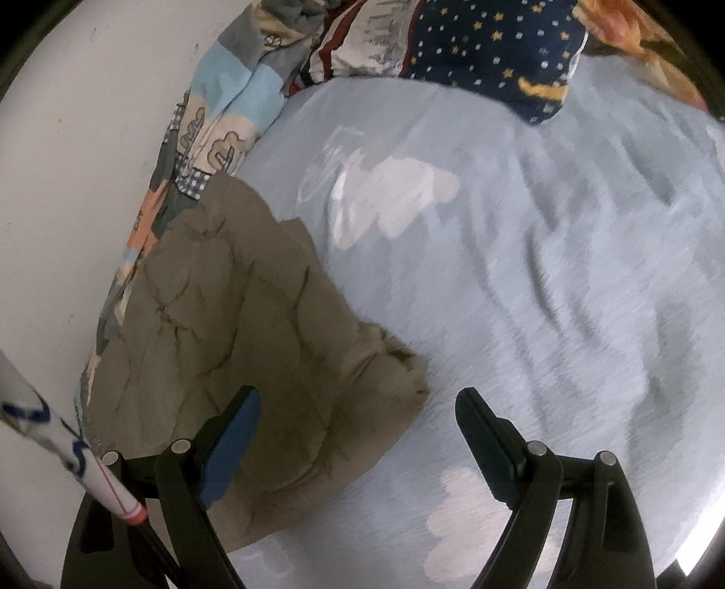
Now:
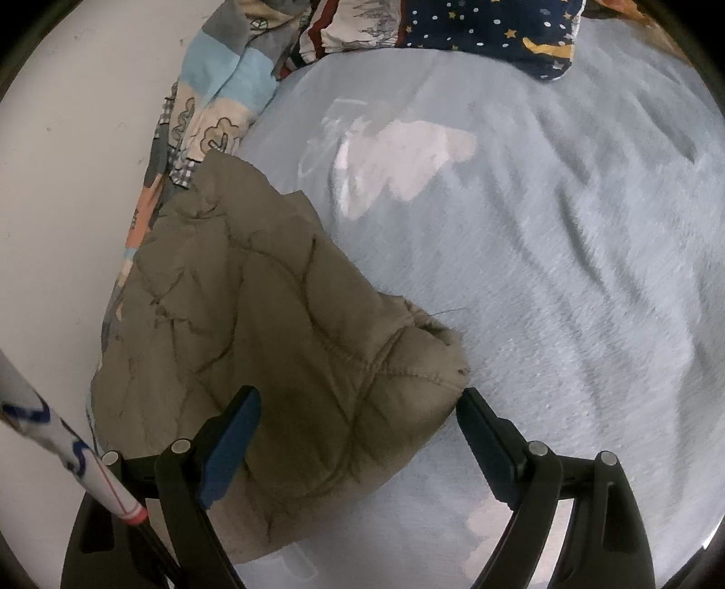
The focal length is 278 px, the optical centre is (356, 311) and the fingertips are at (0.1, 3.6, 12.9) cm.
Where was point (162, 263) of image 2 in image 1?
[169, 274]
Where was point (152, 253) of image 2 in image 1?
[159, 263]
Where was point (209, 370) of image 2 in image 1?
[208, 376]
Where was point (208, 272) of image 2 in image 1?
[211, 287]
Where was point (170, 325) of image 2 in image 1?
[174, 332]
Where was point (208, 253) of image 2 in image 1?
[212, 270]
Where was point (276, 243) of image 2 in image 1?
[274, 270]
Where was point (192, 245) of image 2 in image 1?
[197, 260]
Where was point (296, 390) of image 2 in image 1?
[283, 399]
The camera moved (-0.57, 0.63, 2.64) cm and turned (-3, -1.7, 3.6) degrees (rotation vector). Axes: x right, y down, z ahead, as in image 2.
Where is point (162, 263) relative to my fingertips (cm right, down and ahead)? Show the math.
Match in image 1: (169, 274)
Lens distortion: too large to triangulate
Depth ~ 19.6 cm
Right of the camera ~ -16.8 cm
Down from the camera ~ -4.1 cm
Offset = (right, down, depth) - fingertips = (-16.8, -4.1, 19.6) - (0.1, 3.6, 12.9) = (-16.9, -7.7, 6.7) cm
Would closing now pinch that exact spot? no
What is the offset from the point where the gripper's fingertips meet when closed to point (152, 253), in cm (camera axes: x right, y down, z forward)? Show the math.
Match in image 1: (159, 263)
Lens distortion: too large to triangulate
Depth ~ 19.9 cm
Right of the camera ~ -18.6 cm
Down from the camera ~ -5.3 cm
Offset = (right, down, depth) - fingertips = (-18.6, -5.3, 19.9) - (0.1, 3.6, 12.9) = (-18.7, -8.9, 7.0) cm
Would closing now pinch that exact spot? no
